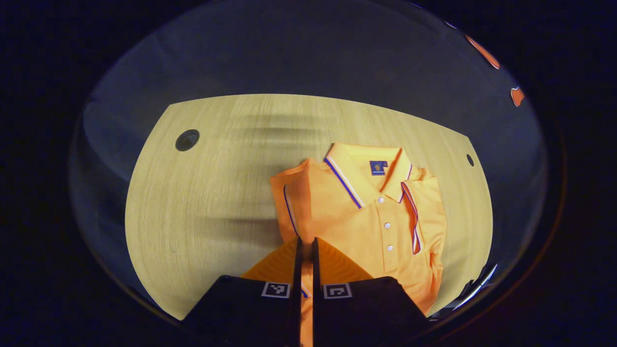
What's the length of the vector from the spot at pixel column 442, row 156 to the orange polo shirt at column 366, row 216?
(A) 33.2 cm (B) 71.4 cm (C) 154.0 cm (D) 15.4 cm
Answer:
A
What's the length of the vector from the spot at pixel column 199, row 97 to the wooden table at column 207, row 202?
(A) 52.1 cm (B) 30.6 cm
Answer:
B
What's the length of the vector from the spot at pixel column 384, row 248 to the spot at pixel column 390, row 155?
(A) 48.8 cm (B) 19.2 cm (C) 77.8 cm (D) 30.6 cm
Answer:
B
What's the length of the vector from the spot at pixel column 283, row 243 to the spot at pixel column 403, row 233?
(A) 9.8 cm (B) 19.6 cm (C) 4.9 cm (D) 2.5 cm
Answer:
B
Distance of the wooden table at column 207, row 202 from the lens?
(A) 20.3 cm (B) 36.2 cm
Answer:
A
